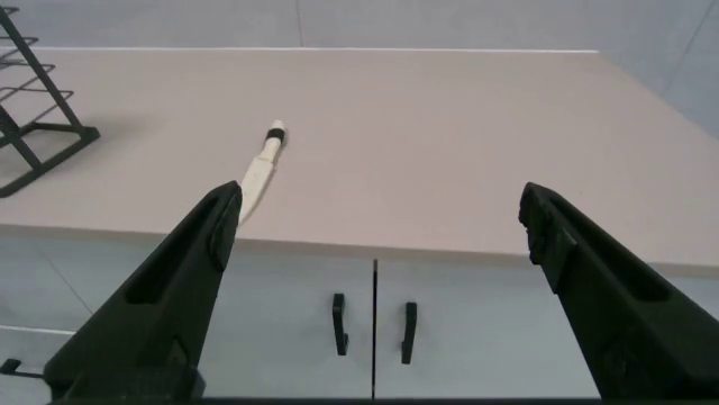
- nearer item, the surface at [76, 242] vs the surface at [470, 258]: the surface at [470, 258]
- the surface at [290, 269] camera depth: 0.391 m
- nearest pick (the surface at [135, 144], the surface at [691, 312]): the surface at [691, 312]
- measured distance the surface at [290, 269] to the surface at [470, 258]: 0.184 m
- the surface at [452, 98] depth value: 0.534 m
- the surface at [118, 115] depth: 0.511 m
